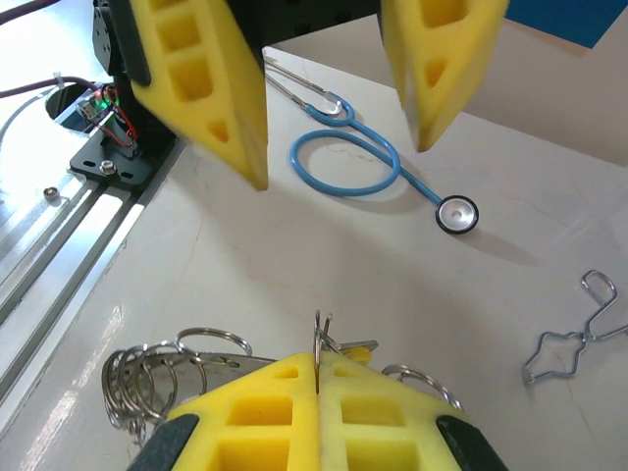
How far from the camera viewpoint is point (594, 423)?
32.5 centimetres

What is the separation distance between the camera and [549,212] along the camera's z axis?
1.647ft

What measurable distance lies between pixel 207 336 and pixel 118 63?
23.7 cm

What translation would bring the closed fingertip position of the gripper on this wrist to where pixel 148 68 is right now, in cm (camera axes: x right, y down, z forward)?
(-4.3, -7.6, 0.4)

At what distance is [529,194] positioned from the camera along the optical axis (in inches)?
20.31

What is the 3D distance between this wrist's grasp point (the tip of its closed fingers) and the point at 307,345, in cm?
21.6

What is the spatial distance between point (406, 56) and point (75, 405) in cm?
27.1

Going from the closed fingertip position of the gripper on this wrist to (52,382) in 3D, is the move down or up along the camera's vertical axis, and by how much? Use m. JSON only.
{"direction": "down", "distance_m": 0.060}

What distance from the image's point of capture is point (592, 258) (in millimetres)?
464

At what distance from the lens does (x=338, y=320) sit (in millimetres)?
324

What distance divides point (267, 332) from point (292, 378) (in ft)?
0.757

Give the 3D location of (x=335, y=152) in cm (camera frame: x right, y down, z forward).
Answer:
(2.8, -10.0, 46.3)

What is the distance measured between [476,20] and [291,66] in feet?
1.723

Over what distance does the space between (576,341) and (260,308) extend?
0.312m

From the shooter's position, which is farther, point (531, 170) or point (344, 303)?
point (531, 170)

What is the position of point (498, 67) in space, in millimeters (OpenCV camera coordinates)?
(296, -267, 606)

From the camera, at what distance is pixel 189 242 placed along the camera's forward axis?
0.334 m

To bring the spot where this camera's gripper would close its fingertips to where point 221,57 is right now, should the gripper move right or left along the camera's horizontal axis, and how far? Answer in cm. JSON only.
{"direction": "left", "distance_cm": 2.4}

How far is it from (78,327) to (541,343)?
1.288 ft

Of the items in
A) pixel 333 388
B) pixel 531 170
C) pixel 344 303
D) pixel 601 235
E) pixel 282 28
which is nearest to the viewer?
pixel 333 388

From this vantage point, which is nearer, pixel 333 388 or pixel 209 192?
pixel 333 388

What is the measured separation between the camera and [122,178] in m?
0.350

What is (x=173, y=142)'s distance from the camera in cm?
39.8

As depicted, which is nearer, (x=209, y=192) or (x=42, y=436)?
(x=42, y=436)

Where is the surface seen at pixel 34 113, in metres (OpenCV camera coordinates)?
(-0.277, -0.122, 0.381)

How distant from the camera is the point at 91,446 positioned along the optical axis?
229 millimetres

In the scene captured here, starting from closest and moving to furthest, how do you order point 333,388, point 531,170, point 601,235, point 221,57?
point 333,388
point 221,57
point 601,235
point 531,170
